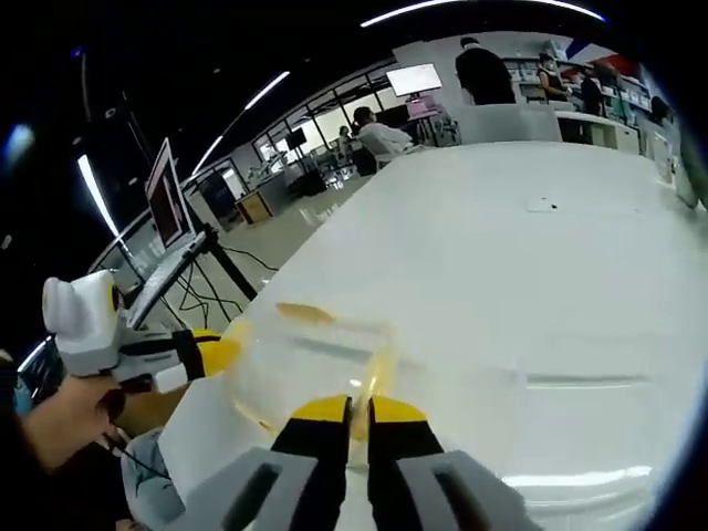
Q1. Work out how far the spot at pixel (386,144) is from the camera's viewpoint. (Unit: cm) Just the number.
A1. 185

Q2. Work out how far the spot at pixel (235,149) is from the camera's viewpoint. (Unit: cm) Just the number.
A2. 465

Q3. Work out how far the spot at pixel (291,204) is from the camera's viewpoint. (Unit: cm) Just the number.
A3. 435

